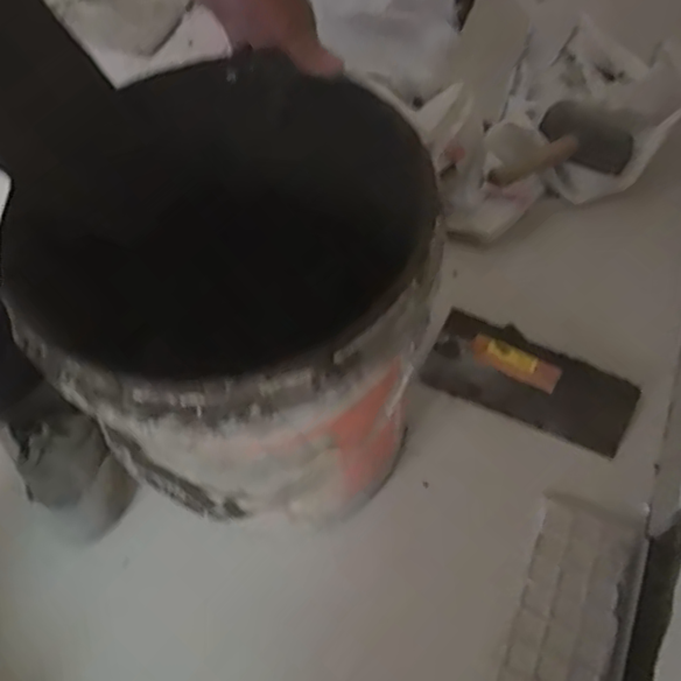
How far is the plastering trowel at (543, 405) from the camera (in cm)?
74.6
